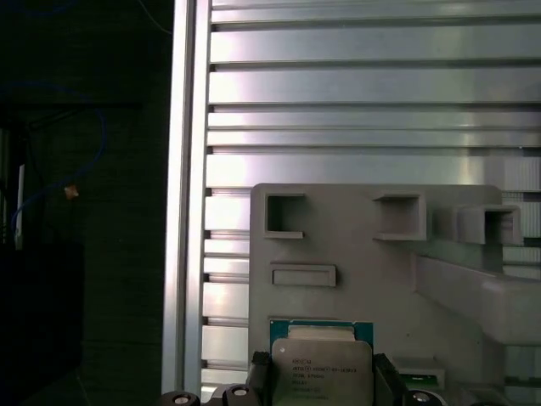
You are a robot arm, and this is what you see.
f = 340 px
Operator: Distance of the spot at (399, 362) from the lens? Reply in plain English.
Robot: Somewhere near 27.7 centimetres.
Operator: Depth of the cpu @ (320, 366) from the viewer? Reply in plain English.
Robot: Maybe 12.2 centimetres.
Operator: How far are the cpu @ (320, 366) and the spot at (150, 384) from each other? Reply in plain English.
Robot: Best guess: 122.0 centimetres.
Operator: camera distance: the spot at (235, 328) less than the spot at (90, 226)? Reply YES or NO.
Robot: YES
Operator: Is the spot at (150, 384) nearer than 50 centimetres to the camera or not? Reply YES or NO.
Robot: NO
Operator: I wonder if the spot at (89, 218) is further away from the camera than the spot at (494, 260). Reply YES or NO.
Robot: YES
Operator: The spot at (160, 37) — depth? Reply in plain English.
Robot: It's 119.6 centimetres away.
